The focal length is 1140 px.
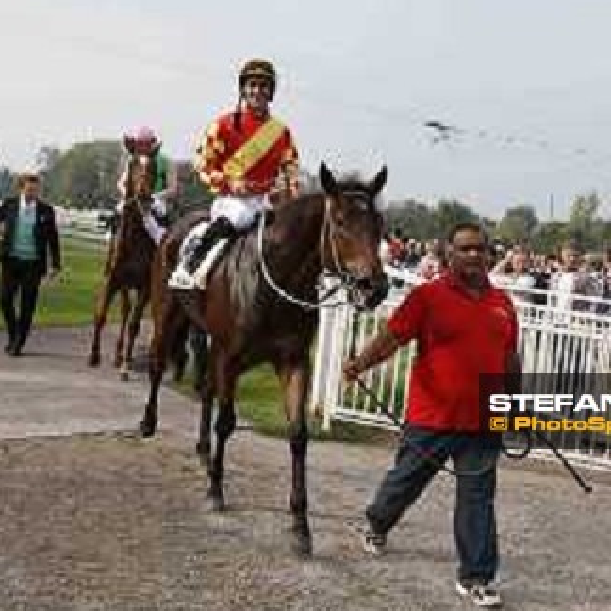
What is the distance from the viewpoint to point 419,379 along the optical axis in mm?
5192

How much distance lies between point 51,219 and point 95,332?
5.57 feet

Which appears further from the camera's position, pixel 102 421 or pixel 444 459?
pixel 102 421

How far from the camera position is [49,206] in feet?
25.9

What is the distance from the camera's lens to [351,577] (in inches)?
208

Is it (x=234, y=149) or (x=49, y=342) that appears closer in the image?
(x=234, y=149)

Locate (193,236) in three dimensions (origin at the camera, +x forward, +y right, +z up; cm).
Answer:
(709, -69, 43)

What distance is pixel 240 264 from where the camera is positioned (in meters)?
6.43

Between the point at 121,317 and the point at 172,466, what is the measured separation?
3991 millimetres

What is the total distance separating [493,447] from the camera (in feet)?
16.8

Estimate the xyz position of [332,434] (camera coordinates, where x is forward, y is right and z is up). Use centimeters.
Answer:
(898, 22, -102)

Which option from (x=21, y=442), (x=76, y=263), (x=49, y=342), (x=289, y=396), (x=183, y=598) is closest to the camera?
(x=183, y=598)

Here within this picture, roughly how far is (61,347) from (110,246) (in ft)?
5.63

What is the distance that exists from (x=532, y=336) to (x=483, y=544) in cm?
386

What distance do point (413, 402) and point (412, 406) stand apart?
32 mm

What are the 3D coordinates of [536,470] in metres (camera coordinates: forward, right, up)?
(8.23, 1.69, -1.21)

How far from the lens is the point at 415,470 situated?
212 inches

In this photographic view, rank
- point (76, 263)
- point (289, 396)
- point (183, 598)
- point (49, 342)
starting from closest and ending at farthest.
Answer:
point (183, 598), point (289, 396), point (76, 263), point (49, 342)

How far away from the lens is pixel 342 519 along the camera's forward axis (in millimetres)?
6379

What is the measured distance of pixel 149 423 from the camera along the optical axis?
781cm

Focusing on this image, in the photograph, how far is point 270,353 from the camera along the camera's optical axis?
6.25 meters

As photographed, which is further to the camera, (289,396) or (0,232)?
(0,232)

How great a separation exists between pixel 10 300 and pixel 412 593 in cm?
493
